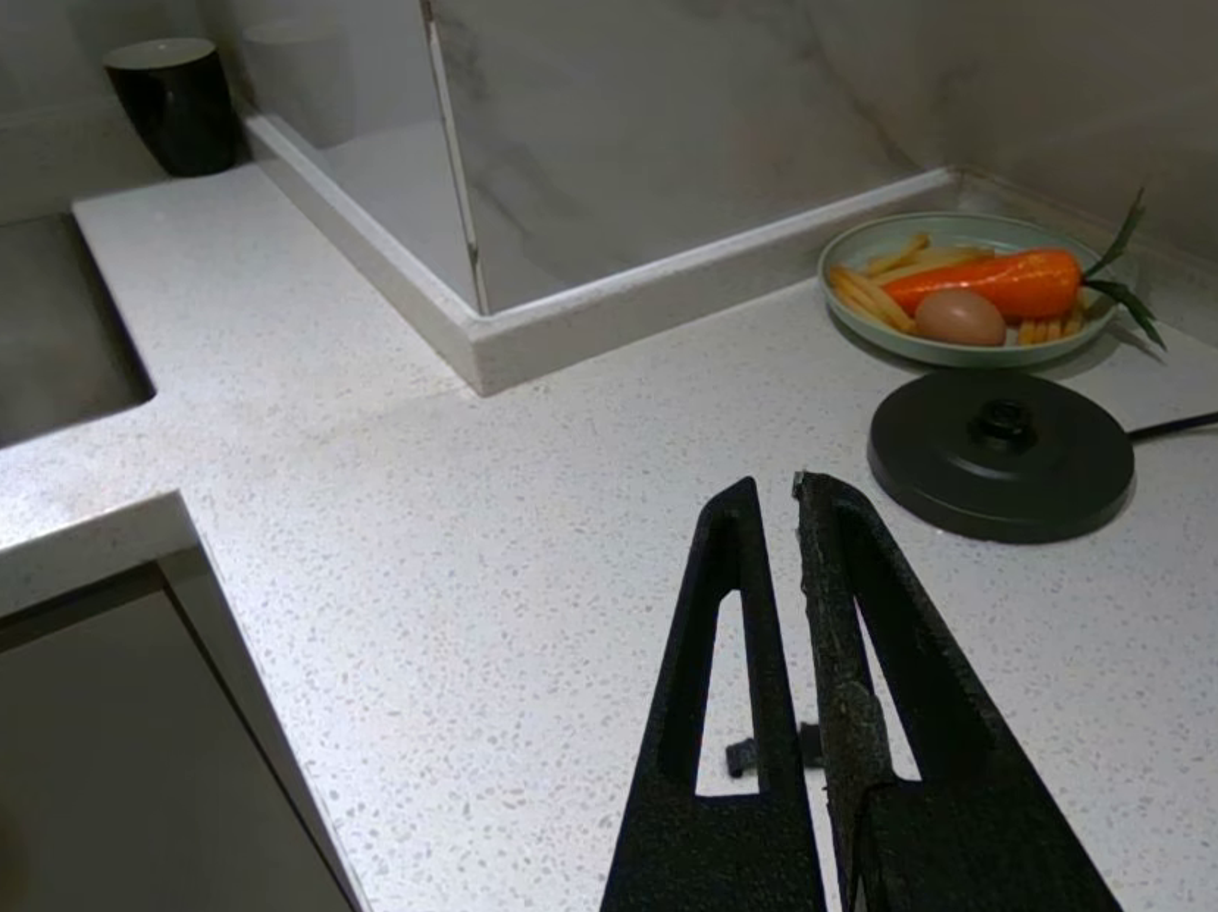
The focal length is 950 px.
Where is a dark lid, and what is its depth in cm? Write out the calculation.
Position in the image: (1002, 460)
Edge pixels: (869, 456), (1132, 456)
Span in the image = 1132 - 869 = 263 px
Real span ~ 14.1 cm
Distance from the camera = focal length * real span / span in the image = 950 * 14.1 / 263 = 50.9 cm
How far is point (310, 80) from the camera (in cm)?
67.4
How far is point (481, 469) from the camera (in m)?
0.534
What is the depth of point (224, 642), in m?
0.620
